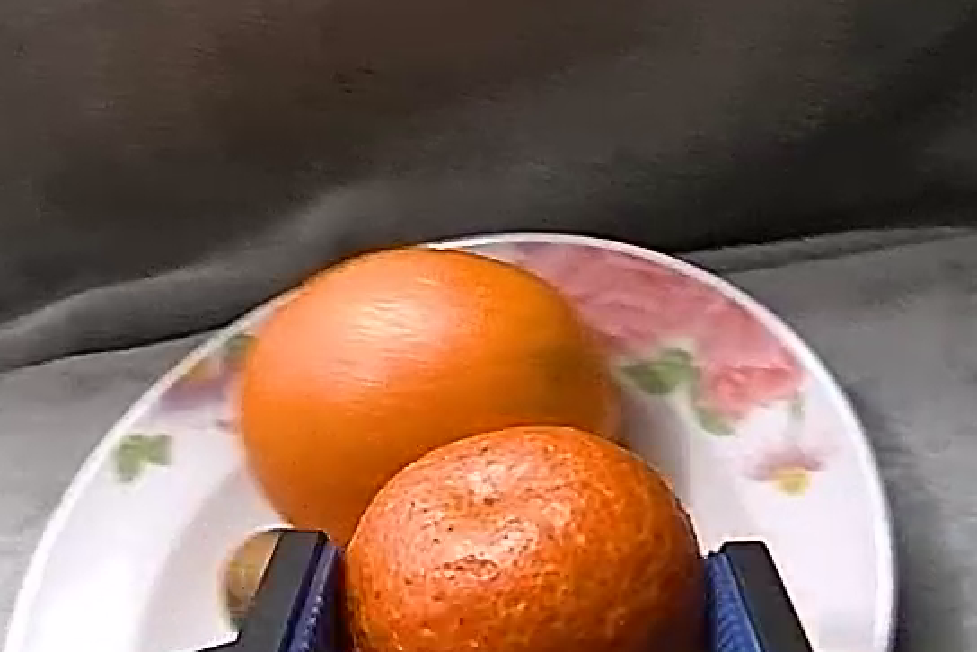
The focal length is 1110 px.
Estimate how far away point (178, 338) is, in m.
0.32
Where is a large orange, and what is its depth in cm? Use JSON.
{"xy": [415, 376], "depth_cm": 18.9}
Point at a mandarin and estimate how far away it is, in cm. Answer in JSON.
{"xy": [518, 595], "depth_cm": 10.3}
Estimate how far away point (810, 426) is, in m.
0.20
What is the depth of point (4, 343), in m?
0.34
